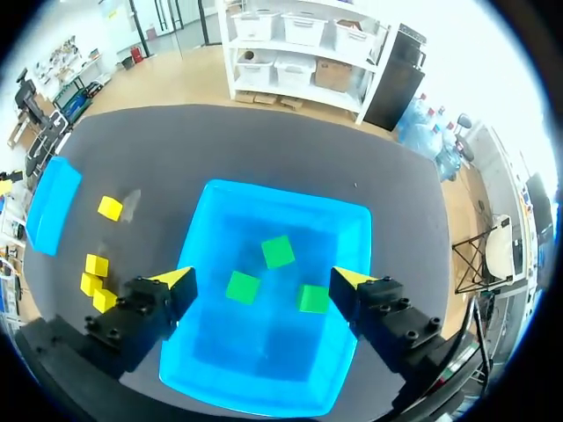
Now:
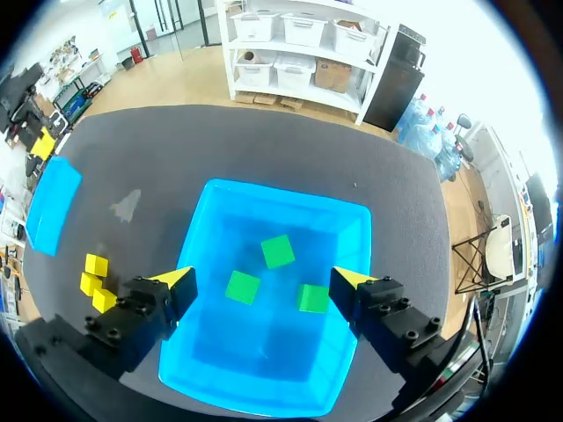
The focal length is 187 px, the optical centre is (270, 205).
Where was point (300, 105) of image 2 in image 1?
[300, 105]
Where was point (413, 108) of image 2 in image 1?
[414, 108]
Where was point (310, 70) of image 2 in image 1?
[310, 70]
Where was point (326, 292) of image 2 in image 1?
[326, 292]
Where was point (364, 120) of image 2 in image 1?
[364, 120]
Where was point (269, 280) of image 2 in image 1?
[269, 280]
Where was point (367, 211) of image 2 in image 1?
[367, 211]
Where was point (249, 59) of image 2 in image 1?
[249, 58]
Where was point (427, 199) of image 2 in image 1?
[428, 199]
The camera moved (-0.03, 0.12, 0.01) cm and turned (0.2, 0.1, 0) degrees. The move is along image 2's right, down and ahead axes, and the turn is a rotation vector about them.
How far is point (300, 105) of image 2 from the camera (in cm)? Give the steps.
Same point in image 1: (300, 105)
Lens distortion: too large to triangulate
Depth ≈ 131.7 cm
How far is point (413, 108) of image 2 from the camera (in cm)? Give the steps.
Same point in image 1: (414, 108)
Lens distortion: too large to triangulate
Depth ≈ 96.2 cm
